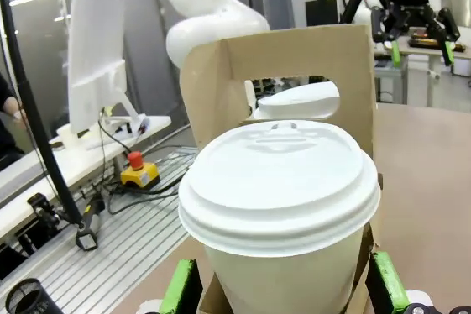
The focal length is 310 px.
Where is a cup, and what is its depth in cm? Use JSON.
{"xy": [279, 196], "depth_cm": 10.2}
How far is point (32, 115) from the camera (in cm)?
37.0
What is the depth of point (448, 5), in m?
4.189
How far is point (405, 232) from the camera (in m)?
0.320
